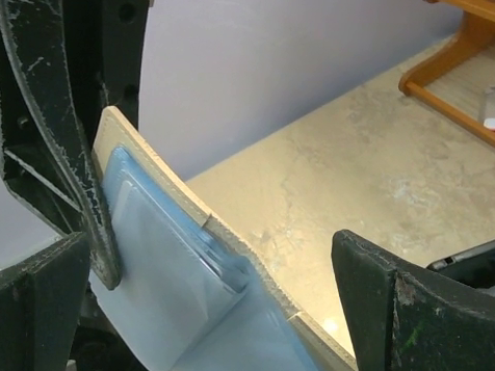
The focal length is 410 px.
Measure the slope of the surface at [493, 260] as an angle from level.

90 degrees.

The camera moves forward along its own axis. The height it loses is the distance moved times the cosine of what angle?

43 degrees.

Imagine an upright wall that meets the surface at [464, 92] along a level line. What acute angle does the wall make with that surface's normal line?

1 degree.

